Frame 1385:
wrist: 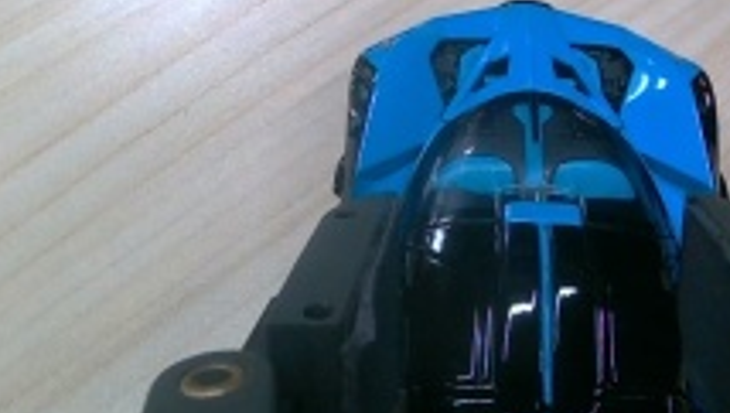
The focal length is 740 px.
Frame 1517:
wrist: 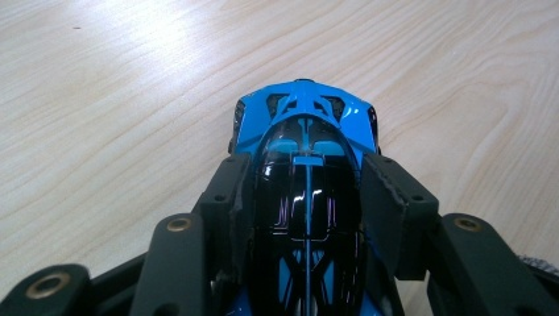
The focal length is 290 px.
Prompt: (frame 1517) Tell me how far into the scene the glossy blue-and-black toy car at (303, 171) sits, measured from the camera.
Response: 9.3 centimetres

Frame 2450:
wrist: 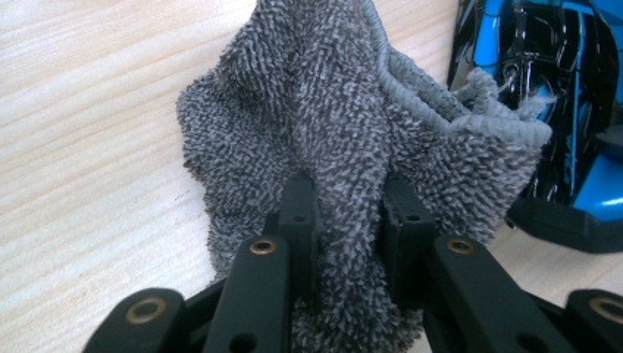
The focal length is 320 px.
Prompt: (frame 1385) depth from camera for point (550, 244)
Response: 9.1 centimetres

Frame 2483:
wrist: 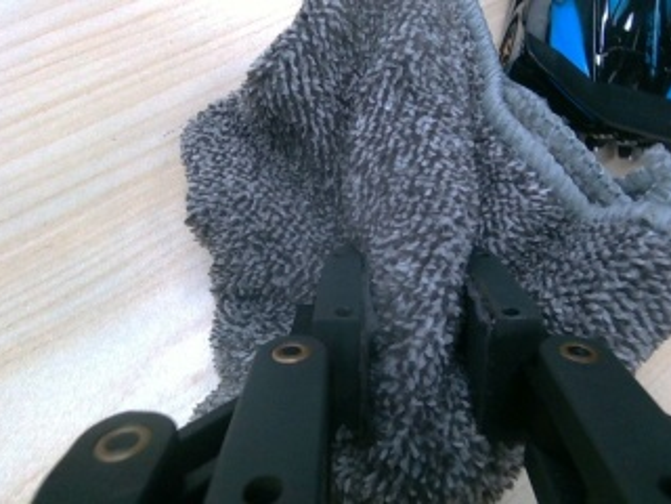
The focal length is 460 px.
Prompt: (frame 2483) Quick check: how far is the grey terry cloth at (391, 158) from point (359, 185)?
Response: 0.9 centimetres

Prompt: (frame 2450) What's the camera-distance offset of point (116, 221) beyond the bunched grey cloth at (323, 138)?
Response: 3.7 centimetres

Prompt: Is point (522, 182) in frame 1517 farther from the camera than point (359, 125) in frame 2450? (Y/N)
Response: Y

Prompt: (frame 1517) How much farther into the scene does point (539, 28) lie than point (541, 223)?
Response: 7.9 centimetres

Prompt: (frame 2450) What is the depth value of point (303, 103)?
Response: 9.0 centimetres

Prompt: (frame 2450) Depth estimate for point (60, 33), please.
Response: 14.5 centimetres

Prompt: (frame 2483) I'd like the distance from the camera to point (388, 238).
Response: 8.2 centimetres

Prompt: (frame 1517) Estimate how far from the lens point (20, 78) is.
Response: 16.8 centimetres

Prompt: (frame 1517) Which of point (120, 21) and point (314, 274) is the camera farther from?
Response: point (120, 21)

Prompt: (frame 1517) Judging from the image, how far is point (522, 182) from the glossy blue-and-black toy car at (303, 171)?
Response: 13.1 centimetres

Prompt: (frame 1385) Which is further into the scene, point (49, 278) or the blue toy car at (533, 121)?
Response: point (49, 278)

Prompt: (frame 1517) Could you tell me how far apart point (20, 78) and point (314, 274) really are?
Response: 20.2 centimetres

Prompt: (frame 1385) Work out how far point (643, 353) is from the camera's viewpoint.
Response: 8.7 centimetres

